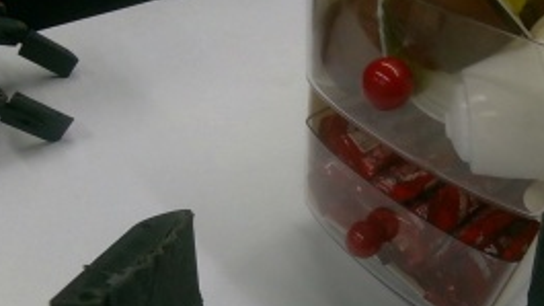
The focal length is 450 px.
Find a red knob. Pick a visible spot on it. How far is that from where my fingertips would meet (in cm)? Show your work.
Where the fingertips would meet: pixel (356, 229), depth ≈ 11.2 cm
Red knob: pixel (386, 83), depth ≈ 15.6 cm
Forward = object depth − fingertip depth = 15.6 − 11.2 = 4.4 cm
Right of the fingertips ≈ 1.4 cm
Down from the fingertips ≈ -4.8 cm
Straight-line distance = √(forward² + right² + down²) = √(4.4² + 1.4² + (-4.8)²) = 6.7 cm
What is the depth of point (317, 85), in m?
0.19
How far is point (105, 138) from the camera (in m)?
0.33
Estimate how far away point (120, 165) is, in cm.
31.2
